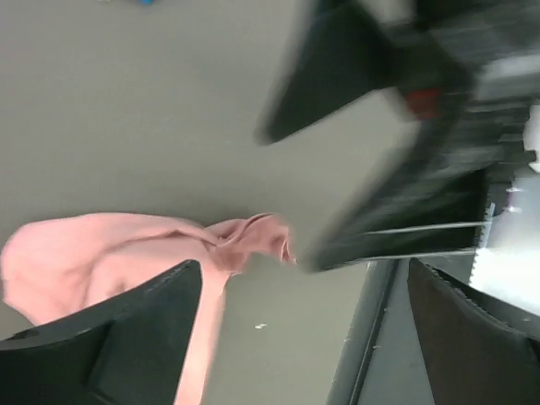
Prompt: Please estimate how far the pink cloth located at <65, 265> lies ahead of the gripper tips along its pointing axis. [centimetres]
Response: 13.5 cm

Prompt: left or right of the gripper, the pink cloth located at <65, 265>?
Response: left

